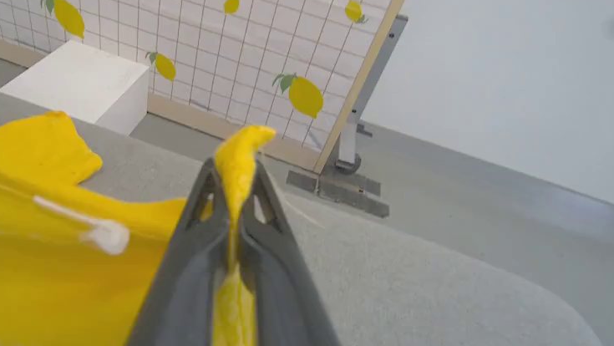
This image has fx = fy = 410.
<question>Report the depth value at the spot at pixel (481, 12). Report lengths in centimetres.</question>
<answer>It's about 91.7 centimetres away.</answer>
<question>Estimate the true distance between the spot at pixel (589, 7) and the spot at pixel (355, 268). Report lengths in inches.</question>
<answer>My estimate is 31.2 inches.</answer>
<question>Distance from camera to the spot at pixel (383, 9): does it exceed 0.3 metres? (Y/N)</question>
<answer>Y</answer>
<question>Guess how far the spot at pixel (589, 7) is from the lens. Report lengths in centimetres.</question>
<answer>Looks like 88.7 centimetres.</answer>
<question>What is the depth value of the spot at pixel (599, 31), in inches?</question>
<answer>The depth is 36.0 inches.</answer>
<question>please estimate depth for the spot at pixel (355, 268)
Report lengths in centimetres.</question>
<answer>It's about 43.0 centimetres away.</answer>
